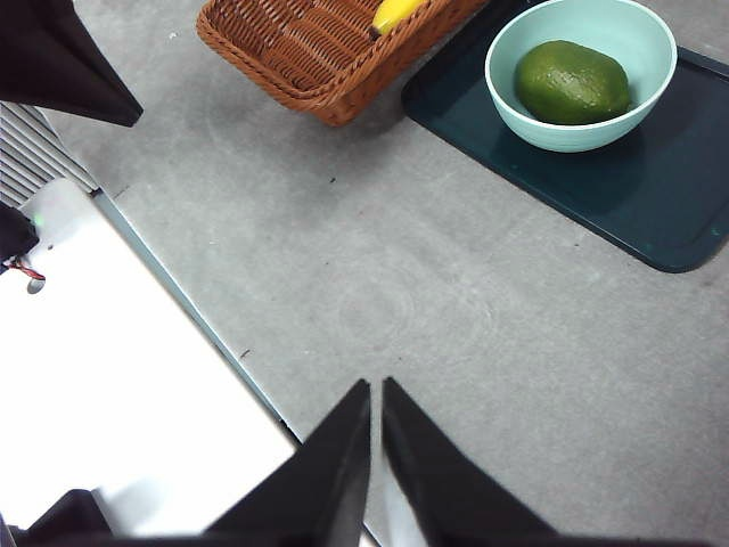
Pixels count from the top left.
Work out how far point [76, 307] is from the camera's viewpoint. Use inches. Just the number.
17.3
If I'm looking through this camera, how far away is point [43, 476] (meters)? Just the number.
0.379
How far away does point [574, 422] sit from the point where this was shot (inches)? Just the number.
12.1
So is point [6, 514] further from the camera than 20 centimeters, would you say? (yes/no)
Yes
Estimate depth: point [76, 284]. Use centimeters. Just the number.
45.1
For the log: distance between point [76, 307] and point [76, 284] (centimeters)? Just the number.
2.3
